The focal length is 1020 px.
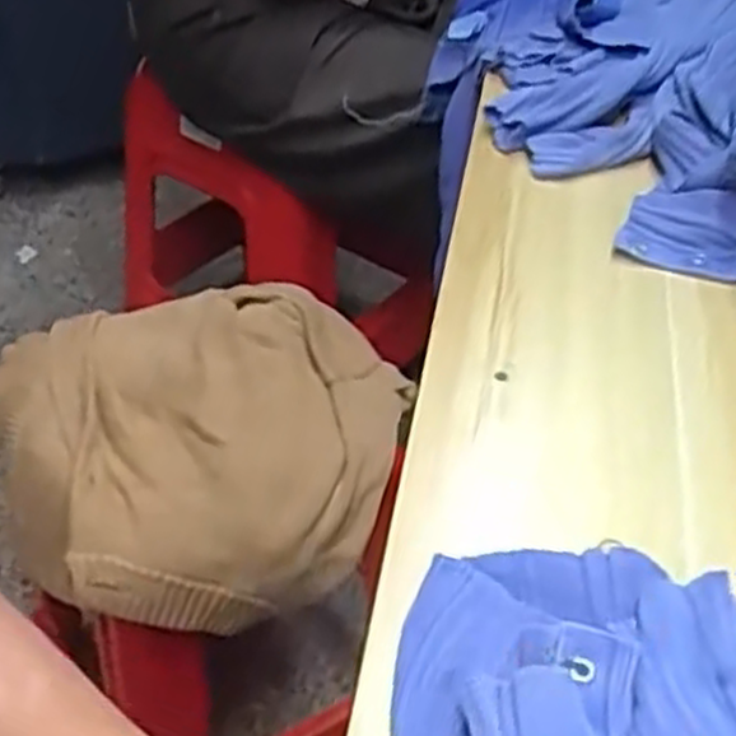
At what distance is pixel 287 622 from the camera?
128.7 centimetres

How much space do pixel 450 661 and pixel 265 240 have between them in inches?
34.16

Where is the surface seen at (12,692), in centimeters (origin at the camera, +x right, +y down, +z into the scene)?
(-12.4, 11.3, 35.4)

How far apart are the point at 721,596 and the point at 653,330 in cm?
25.9

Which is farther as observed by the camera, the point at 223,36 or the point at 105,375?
the point at 223,36

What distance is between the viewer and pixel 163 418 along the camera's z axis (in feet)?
2.799

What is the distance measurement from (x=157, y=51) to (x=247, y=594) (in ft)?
2.329

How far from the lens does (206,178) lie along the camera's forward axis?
1231mm

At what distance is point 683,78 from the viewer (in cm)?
76.8

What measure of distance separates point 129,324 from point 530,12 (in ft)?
1.469

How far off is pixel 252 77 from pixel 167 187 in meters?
0.647

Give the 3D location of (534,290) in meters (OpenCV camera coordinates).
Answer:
(0.115, -0.054, 0.713)

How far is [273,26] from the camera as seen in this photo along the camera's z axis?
40.35 inches

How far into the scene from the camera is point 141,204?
1.328 m

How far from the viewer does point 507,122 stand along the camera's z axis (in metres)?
0.756

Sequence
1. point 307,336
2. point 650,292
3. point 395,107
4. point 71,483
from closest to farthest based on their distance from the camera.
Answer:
point 650,292 < point 71,483 < point 307,336 < point 395,107

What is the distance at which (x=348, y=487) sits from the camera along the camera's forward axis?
2.649 ft

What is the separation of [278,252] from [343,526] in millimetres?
517

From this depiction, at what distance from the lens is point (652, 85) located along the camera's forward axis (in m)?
0.774

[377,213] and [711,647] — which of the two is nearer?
[711,647]

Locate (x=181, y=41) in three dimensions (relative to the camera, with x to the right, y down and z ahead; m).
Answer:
(-0.213, -0.374, 1.147)

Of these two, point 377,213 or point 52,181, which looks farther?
point 52,181

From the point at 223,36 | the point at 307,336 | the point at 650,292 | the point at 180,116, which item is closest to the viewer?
the point at 650,292
